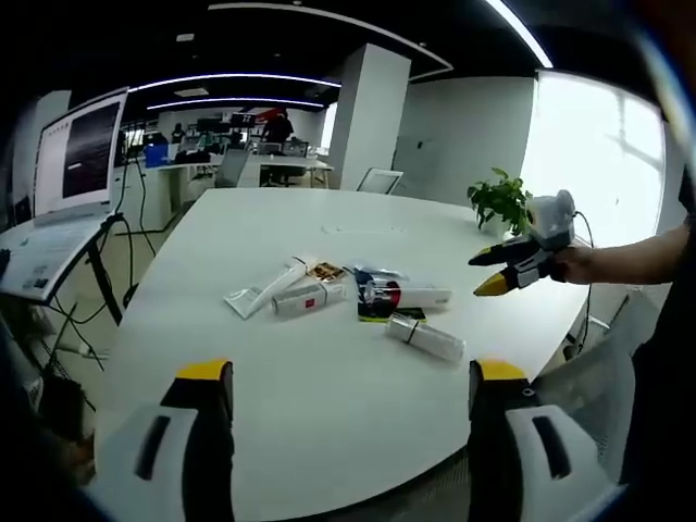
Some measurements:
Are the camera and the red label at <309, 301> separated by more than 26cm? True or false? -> True
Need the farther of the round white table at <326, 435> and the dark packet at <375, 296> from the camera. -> The dark packet
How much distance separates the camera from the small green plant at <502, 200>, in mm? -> 894mm
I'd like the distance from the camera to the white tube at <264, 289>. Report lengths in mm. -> 345mm
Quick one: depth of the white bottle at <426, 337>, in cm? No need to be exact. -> 30cm
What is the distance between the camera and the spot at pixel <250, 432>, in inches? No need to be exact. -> 6in
